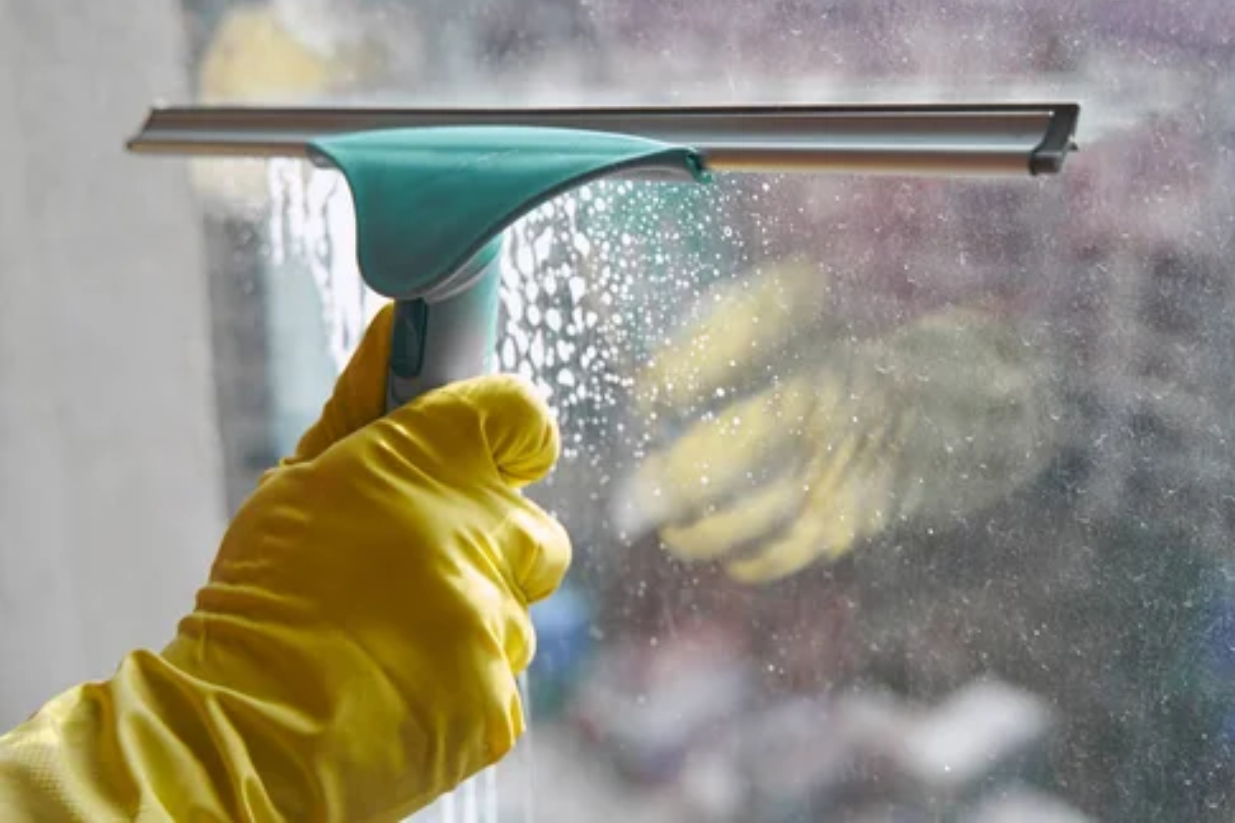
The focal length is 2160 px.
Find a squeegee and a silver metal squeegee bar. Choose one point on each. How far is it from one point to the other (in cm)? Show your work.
Squeegee: pixel (562, 151), depth ≈ 63.1 cm
Silver metal squeegee bar: pixel (692, 128), depth ≈ 65.9 cm
Gap across the image ≈ 3.8 cm
Depth gap = 65.9 − 63.1 = 2.8 cm
Straight-line distance = √(gap across the image² + depth gap²) = √(3.8² + 2.8²) = 4.7 cm
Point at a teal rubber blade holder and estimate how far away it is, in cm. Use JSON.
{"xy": [466, 224], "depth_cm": 61.7}
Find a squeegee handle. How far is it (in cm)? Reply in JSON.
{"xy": [445, 331], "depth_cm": 63.9}
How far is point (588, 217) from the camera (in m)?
0.726
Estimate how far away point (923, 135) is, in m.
0.611
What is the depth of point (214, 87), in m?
0.823
